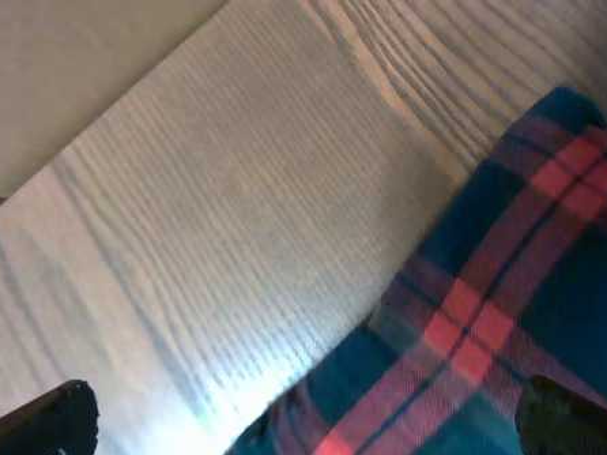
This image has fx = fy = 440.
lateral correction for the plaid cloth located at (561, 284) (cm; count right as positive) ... +10.4
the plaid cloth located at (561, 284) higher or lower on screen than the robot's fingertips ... higher
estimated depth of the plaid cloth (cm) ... 17.1
